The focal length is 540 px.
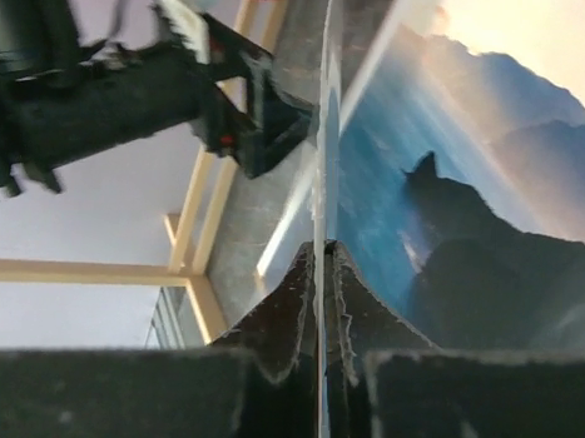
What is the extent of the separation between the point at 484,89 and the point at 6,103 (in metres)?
0.270

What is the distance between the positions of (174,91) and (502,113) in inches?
8.00

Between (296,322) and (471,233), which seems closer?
(296,322)

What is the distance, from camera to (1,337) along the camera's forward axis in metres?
0.754

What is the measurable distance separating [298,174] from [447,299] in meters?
0.208

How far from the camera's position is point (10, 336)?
2.482ft

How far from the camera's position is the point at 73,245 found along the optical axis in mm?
726

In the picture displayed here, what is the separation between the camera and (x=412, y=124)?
34.0cm

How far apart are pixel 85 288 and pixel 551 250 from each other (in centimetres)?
66.4

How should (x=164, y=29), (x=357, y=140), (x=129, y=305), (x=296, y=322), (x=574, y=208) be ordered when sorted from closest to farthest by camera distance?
(x=296, y=322) → (x=574, y=208) → (x=164, y=29) → (x=357, y=140) → (x=129, y=305)

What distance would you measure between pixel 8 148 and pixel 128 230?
0.431 m

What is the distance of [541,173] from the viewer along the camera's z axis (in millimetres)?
250

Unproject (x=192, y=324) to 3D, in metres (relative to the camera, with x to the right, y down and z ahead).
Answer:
(-0.121, 0.129, 0.680)

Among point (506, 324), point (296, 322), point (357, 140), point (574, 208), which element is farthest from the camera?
point (357, 140)

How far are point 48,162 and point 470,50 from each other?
0.260m

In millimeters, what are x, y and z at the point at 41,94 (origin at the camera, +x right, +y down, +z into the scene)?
(-146, -73, 323)

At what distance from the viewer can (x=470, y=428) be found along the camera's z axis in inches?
1.20

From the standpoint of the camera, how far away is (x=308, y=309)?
0.095 meters

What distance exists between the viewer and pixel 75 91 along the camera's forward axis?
329 millimetres

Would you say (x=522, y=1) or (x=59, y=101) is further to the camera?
(x=59, y=101)

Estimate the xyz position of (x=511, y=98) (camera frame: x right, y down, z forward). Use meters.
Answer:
(0.114, -0.063, 0.270)

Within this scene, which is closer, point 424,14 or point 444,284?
point 444,284

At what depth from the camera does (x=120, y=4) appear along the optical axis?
574 mm
